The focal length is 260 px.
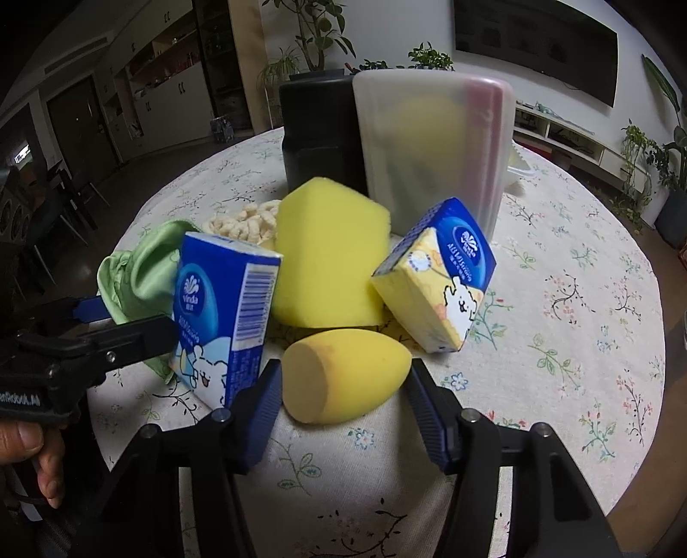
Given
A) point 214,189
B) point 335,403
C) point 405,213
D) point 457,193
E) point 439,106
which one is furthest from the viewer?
point 214,189

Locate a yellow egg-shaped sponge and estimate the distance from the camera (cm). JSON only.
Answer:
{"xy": [344, 378], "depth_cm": 8.8}

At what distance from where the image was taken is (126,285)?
0.098 metres

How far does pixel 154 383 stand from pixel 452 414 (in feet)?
0.530

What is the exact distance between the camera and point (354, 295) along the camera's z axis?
0.373ft

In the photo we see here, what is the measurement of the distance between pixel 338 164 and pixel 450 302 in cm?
13.4

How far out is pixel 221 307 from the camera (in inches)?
3.72

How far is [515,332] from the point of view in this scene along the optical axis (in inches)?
5.16

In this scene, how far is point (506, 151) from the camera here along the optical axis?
12.1 centimetres

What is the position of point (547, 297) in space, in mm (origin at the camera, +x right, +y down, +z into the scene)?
(141, -1, 143)

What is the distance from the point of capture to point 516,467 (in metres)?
0.057

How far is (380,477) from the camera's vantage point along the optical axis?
0.307 feet

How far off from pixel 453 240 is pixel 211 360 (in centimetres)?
12.4

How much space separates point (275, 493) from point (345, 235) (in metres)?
0.119

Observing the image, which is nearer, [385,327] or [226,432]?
[226,432]

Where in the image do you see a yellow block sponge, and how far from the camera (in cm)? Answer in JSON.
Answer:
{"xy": [331, 253], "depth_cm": 10.6}

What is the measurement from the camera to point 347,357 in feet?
0.298

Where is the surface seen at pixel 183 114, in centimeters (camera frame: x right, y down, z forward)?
(-179.6, -205.4, 199.6)

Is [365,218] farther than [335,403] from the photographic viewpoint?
Yes
